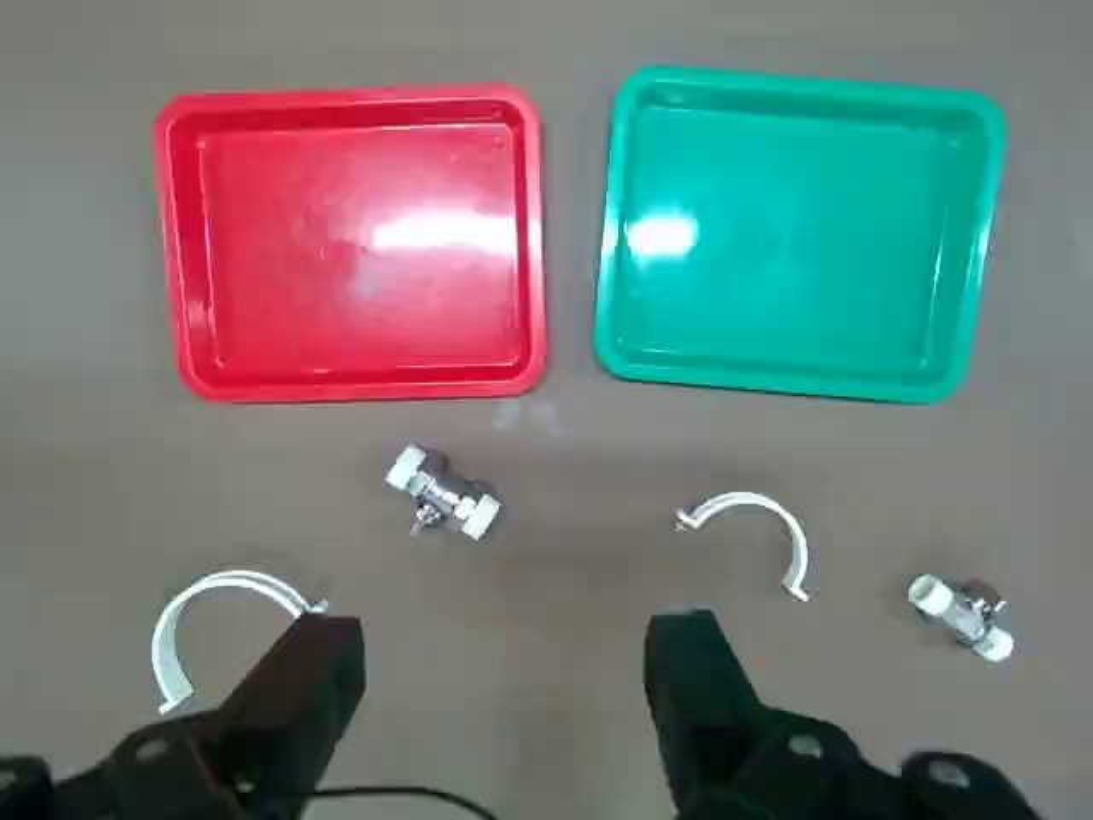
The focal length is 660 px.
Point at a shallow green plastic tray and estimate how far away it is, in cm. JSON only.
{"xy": [798, 222], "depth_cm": 58.9}
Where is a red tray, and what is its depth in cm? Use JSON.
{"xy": [354, 231], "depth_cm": 59.8}
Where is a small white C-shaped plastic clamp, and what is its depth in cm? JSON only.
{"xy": [689, 521], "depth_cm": 61.9}
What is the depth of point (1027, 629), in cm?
64.1
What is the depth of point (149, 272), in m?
0.604
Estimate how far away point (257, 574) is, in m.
0.637
